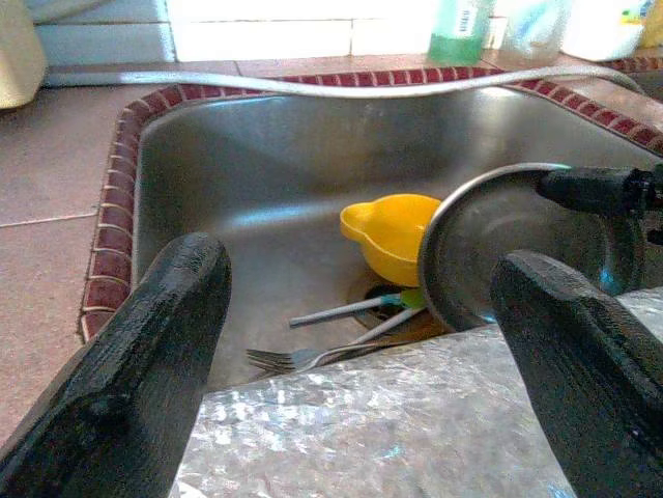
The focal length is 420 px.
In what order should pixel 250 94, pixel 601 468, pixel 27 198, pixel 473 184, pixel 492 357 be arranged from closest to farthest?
pixel 601 468 → pixel 492 357 → pixel 27 198 → pixel 473 184 → pixel 250 94

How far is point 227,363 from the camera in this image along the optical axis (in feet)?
1.09

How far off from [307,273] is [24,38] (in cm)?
28.6

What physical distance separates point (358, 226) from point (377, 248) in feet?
0.13

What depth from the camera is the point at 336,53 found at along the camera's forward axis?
480 mm

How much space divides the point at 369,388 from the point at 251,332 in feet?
0.86

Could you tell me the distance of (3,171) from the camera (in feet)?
0.82

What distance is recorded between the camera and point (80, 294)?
0.18 metres

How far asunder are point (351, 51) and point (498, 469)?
1.575 feet

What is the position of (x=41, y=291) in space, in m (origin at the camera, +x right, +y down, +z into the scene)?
(-0.126, 0.019, 0.180)

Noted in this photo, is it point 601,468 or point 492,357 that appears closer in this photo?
point 601,468

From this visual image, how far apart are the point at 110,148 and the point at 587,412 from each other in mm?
304

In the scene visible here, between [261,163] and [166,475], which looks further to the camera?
[261,163]

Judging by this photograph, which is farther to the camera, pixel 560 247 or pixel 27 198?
pixel 560 247

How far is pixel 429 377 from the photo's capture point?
0.12 m

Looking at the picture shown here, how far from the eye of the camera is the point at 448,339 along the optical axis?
0.13 metres

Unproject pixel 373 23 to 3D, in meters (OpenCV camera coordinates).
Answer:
(0.047, -0.258, 0.475)

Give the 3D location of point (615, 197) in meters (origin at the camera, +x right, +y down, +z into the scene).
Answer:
(0.177, -0.031, 0.257)

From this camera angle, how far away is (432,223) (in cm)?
33.4

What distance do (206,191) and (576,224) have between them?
0.33m

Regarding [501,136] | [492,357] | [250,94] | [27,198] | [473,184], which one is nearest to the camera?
[492,357]

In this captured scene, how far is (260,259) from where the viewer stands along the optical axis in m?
0.43

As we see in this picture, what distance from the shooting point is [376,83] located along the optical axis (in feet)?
1.42
